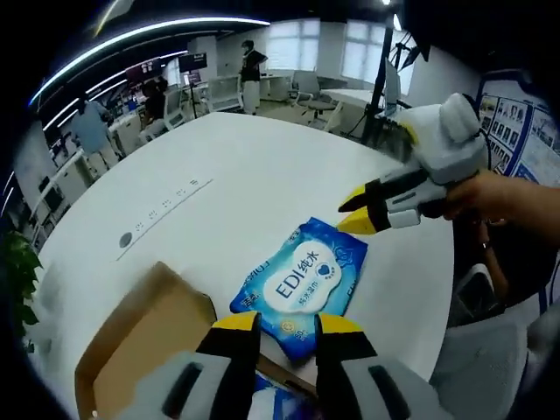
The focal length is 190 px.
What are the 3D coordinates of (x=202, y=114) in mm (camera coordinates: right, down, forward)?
(-1631, -2159, 2730)

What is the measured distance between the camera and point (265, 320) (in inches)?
7.09

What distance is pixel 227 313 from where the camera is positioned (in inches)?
8.56

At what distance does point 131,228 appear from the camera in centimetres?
29.9

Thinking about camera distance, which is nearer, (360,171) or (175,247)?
(175,247)

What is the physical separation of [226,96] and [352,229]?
102.37 inches

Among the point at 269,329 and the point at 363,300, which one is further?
the point at 363,300

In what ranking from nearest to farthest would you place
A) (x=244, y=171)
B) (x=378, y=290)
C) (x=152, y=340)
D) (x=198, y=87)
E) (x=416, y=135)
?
(x=416, y=135) < (x=152, y=340) < (x=378, y=290) < (x=244, y=171) < (x=198, y=87)

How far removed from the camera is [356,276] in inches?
8.88

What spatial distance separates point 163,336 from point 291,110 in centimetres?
380.0

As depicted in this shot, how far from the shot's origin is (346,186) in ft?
1.30

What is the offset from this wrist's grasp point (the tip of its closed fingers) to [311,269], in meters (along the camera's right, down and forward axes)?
(0.032, 0.001, 0.102)

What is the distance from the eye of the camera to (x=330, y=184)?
0.40 m

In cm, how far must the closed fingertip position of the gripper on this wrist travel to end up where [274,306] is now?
8.1

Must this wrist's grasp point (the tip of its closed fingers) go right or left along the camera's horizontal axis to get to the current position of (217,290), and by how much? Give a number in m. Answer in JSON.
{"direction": "left", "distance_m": 0.099}

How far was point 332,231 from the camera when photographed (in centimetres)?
26.3

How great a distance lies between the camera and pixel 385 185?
0.20m

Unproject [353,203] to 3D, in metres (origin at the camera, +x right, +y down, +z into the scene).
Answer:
(0.085, -0.032, 0.229)

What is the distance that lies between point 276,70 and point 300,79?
2.01m

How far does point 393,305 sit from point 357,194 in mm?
173

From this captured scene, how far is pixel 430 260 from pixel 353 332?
0.31m

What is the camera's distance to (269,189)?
37.8cm

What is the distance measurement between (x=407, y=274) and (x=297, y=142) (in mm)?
481

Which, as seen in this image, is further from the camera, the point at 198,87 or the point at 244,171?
the point at 198,87

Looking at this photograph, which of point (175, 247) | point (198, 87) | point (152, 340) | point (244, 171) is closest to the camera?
point (152, 340)

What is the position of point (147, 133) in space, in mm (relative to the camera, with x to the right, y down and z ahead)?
(-1786, -1197, 1586)

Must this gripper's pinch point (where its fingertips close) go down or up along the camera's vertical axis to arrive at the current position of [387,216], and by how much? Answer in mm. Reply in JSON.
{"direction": "up", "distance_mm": 62}
